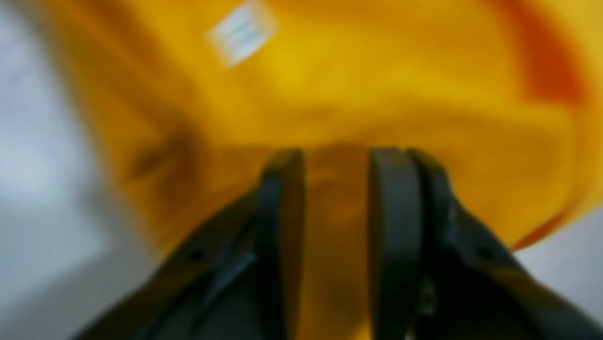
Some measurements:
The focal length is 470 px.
the small white label at pixel (240,30) depth = 14.2 centimetres
front-most of the spot at pixel (135,305), the spot at pixel (85,191) = the spot at pixel (135,305)
the spot at pixel (347,221) distance from viewpoint = 13.7 centimetres
more distant of the spot at pixel (480,251) / the spot at pixel (384,112) = the spot at pixel (384,112)
estimated depth of the spot at pixel (454,223) = 8.9 centimetres
the spot at pixel (269,103) z-depth = 14.2 centimetres
